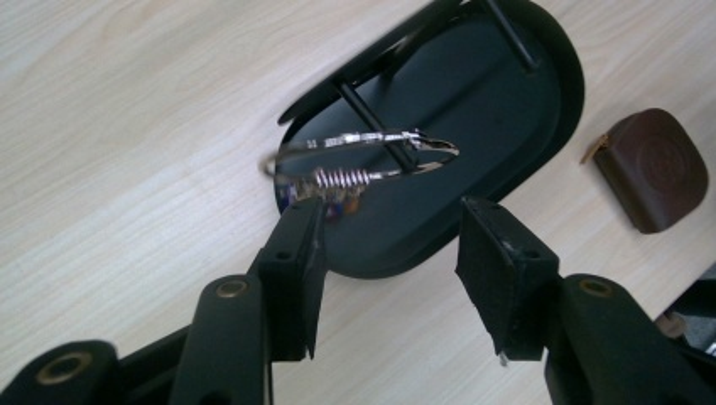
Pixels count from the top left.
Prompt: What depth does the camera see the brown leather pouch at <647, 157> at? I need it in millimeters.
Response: 333 millimeters.

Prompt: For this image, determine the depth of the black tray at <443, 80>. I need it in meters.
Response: Close to 0.325 meters.

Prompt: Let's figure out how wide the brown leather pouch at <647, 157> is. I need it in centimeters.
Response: Maybe 8.6 centimeters.

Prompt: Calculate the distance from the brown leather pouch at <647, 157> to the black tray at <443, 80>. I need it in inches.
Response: roughly 7.9 inches

